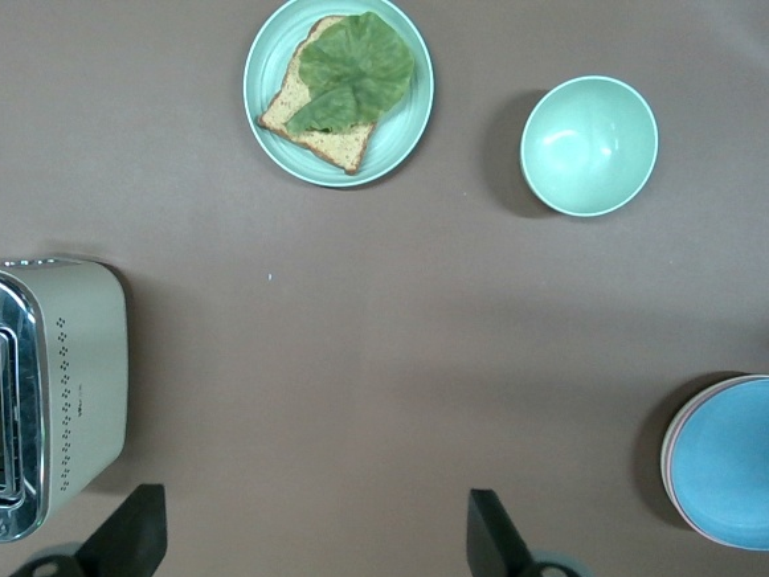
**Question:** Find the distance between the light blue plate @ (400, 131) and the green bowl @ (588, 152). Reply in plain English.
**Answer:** approx 8.0 in

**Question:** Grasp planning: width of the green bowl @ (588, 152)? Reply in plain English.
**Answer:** Something like 5.2 in.

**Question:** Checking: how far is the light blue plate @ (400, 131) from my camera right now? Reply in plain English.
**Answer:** 21.7 in.

